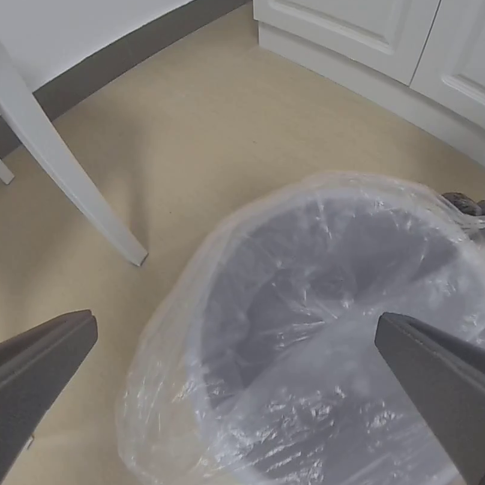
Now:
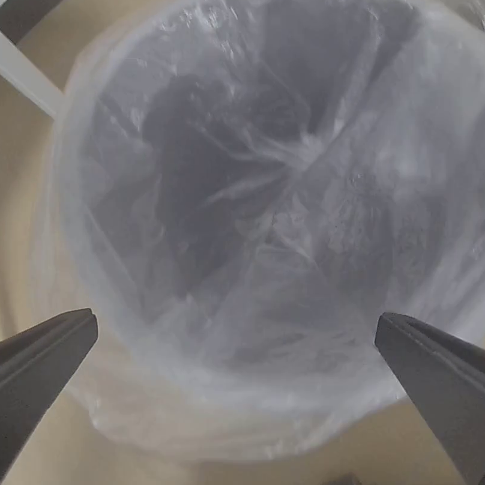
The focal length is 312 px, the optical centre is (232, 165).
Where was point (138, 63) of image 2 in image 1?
[236, 257]
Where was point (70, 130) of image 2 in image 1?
[187, 315]
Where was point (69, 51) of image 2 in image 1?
[105, 148]
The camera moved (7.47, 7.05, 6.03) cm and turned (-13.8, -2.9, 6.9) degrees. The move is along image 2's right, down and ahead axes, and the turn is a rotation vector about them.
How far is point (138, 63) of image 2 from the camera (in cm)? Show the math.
In image 1: (236, 257)
Lens distortion: small
Corrected for the turn = (236, 257) rotated by (13.8, 2.9, -6.9) degrees = (258, 178)
Disparity in x = 258 - 138 = 120 px
Pixels from centre = 258 - 232 = 26 px
Depth = (focal length · move right - pixels from centre · move ahead) / disparity = (312 · 7.47 - 26 · 6.03) / 120 = (2330.64 - 156.78) / 120 = 2173.86 / 120 = 18.1 cm
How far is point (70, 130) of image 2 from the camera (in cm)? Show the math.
In image 1: (187, 315)
Lens distortion: too large to triangulate
Depth by eye ≈ 15.2 cm
